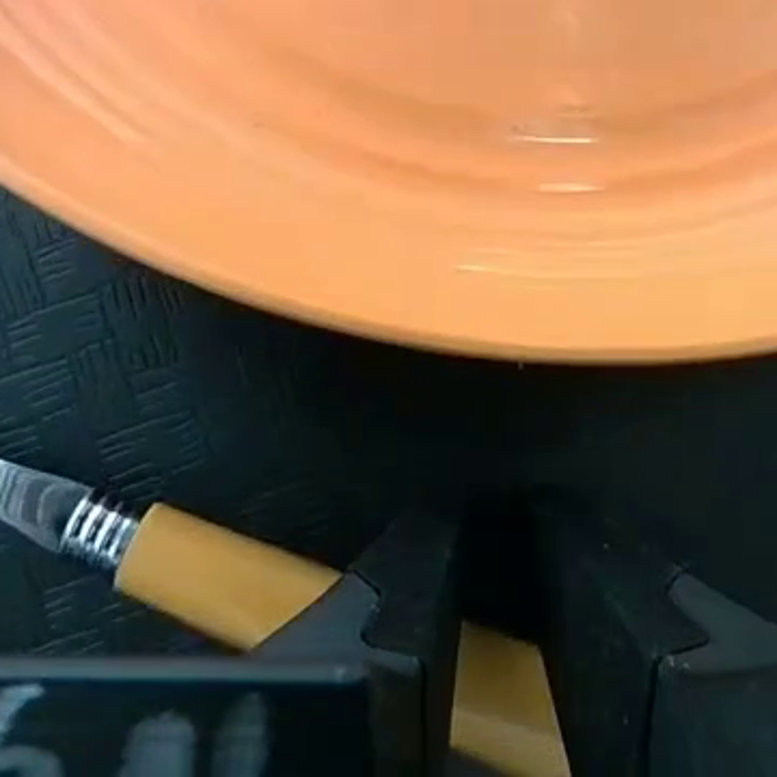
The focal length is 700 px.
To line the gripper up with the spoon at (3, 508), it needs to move 7.4 cm to the left.
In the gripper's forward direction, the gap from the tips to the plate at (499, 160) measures 1.5 cm.
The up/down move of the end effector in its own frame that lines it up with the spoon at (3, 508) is 0.5 cm up.
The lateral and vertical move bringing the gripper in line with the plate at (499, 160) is 0.1 cm to the left and 5.3 cm up.
